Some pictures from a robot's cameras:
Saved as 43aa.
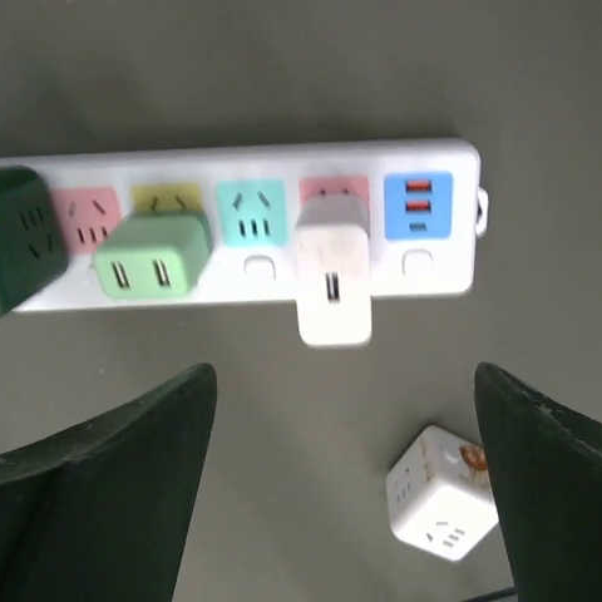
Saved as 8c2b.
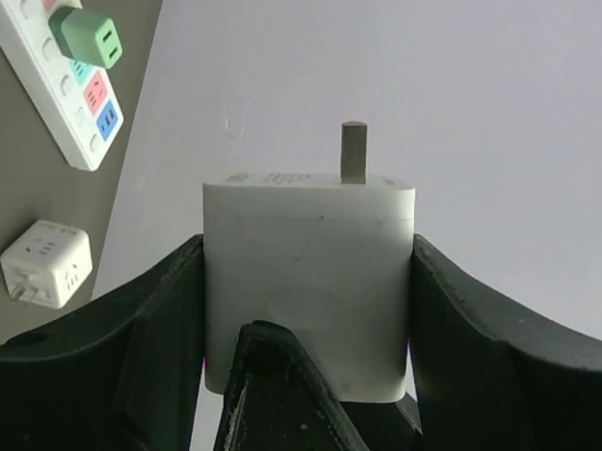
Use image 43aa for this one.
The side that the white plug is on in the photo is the right.
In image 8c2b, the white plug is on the left.
